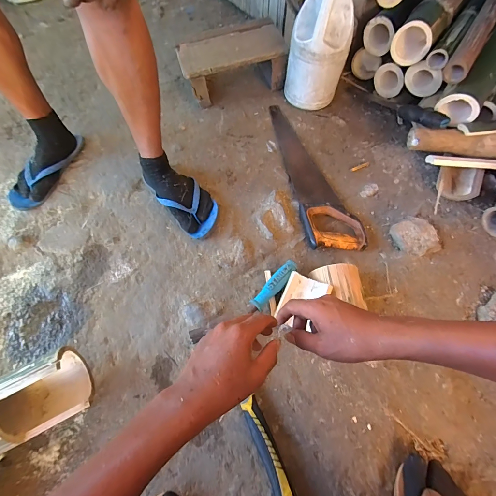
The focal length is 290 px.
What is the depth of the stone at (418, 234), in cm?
63.9
